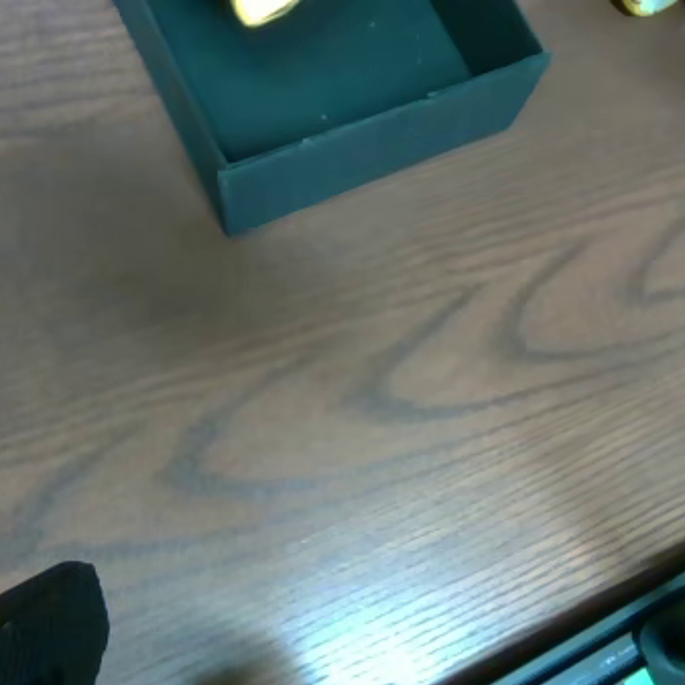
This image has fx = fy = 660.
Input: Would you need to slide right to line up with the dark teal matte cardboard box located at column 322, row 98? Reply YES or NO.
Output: NO
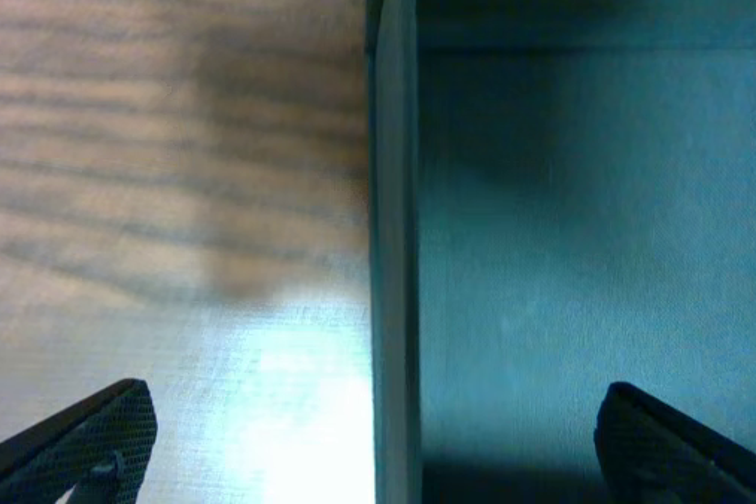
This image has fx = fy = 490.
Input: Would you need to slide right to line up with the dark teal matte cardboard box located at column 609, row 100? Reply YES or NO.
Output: YES
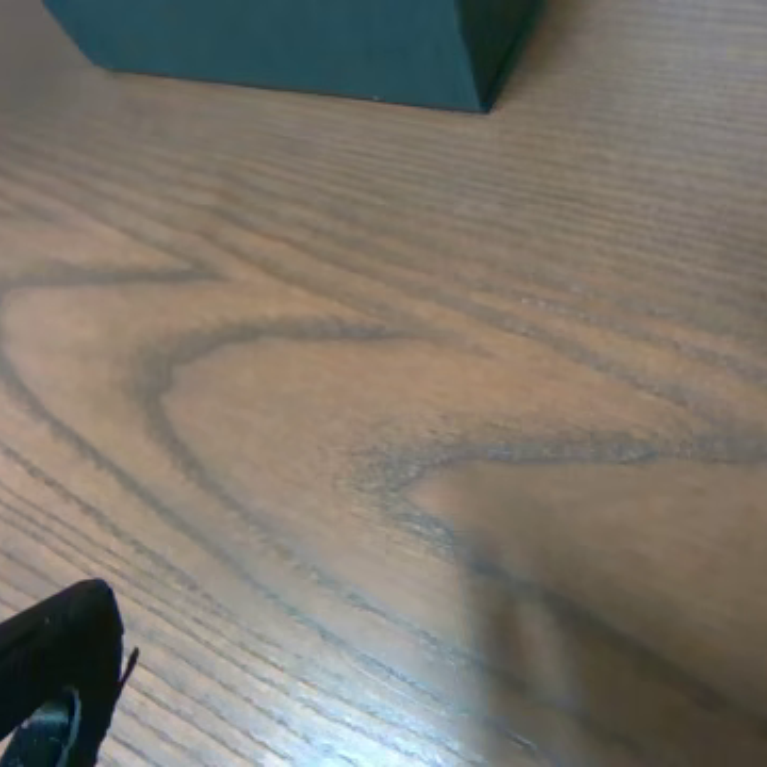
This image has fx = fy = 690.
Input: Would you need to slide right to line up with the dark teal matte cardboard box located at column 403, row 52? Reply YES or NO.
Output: NO
